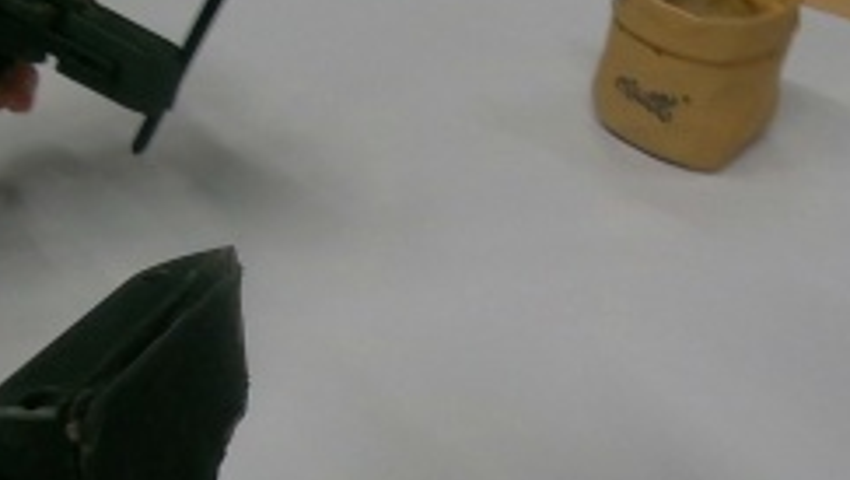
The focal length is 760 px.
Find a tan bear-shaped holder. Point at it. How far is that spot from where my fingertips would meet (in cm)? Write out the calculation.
Where the fingertips would meet: pixel (537, 313), depth ≈ 11.2 cm
Tan bear-shaped holder: pixel (687, 75), depth ≈ 31.5 cm
Forward = object depth − fingertip depth = 31.5 − 11.2 = 20.3 cm
Right of the fingertips ≈ 7.9 cm
Down from the fingertips ≈ -8.4 cm
Distance = √(forward² + right² + down²) = √(20.3² + 7.9² + (-8.4)²) = 23.3 cm
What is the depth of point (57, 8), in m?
0.27
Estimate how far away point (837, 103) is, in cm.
37.9
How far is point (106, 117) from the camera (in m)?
0.41
